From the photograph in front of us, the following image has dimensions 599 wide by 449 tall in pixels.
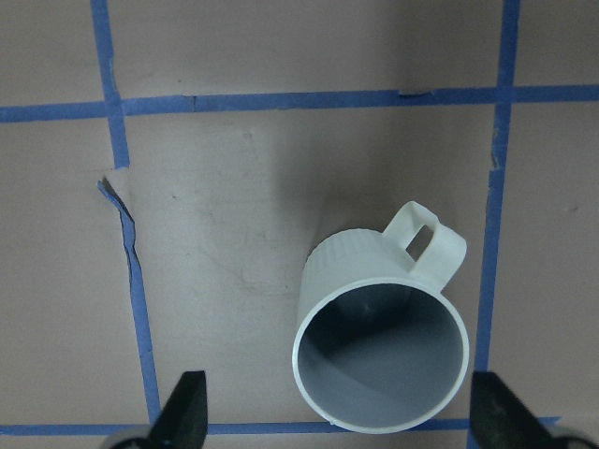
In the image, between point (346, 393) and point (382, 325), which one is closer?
point (346, 393)

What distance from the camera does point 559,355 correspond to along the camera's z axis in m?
0.294

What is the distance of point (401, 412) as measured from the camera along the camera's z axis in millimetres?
211

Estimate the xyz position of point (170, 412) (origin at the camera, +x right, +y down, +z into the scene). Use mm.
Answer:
(-36, 52, 118)

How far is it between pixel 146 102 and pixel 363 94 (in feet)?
0.405

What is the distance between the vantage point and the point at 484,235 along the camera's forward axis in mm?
270

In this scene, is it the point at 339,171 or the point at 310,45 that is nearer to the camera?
the point at 310,45

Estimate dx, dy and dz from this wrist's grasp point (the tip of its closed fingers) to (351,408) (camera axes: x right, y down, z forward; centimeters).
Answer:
(1.2, 3.2, 5.2)

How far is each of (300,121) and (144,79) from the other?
0.090 metres

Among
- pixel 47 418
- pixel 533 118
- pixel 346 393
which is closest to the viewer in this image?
pixel 346 393

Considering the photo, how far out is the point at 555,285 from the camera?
279 millimetres

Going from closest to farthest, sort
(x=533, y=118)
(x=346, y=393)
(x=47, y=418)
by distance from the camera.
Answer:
(x=346, y=393) < (x=533, y=118) < (x=47, y=418)

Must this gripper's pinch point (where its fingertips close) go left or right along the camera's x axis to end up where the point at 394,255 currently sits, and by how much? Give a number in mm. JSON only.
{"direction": "right", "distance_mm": 36}

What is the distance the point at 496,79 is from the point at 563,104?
0.140 ft

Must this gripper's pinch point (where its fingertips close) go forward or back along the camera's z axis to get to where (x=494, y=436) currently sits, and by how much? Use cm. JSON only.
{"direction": "back", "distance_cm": 3.4}

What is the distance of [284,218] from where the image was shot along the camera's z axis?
0.266 meters

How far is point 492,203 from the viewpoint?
26.5 cm

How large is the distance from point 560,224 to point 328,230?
0.469 feet

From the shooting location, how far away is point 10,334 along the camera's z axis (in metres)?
0.289

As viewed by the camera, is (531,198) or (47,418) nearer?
(531,198)

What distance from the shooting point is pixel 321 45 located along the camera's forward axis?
0.237 m

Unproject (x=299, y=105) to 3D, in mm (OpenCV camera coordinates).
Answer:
(-2, -68, 247)

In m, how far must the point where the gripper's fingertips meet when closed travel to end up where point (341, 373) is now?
0.078

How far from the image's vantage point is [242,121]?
24.9cm

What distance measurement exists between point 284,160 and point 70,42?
13.3 cm

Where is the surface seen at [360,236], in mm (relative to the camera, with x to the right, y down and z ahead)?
(34, 7, 254)

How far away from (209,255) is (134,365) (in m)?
0.098
